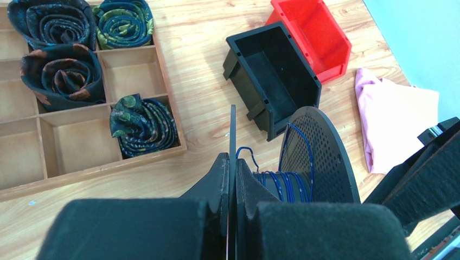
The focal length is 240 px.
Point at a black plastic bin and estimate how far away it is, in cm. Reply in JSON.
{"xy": [269, 71], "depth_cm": 47.6}
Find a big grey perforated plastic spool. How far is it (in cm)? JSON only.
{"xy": [334, 186], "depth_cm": 13.3}
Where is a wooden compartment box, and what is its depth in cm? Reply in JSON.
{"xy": [59, 148], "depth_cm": 33.1}
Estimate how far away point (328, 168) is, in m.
0.141
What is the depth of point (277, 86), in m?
0.472
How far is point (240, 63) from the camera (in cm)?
37.8
